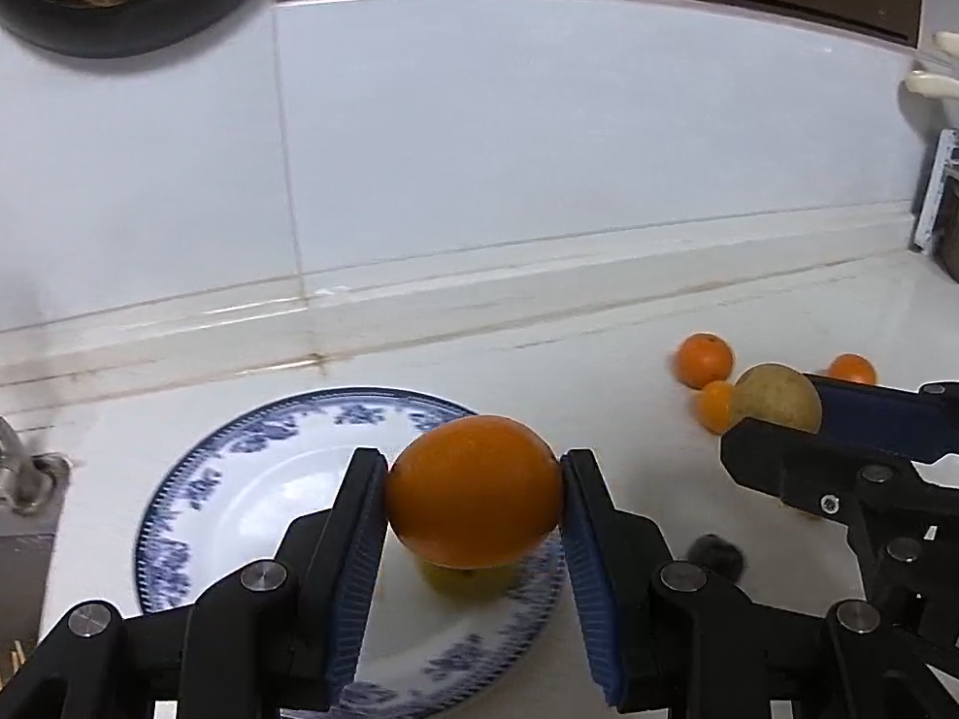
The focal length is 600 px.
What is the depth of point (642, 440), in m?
0.351
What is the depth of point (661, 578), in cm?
7.6
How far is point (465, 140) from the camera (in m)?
0.393
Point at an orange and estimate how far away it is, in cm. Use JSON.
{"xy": [475, 495], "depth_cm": 10.3}
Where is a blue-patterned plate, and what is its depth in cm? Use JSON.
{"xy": [208, 509], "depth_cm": 28.9}
